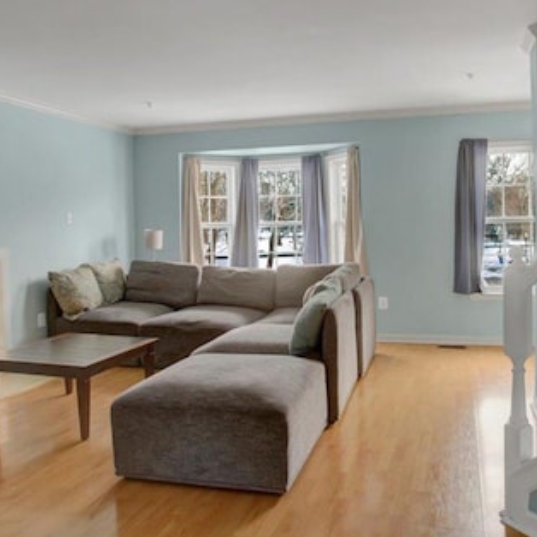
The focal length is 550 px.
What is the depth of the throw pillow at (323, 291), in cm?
389.5
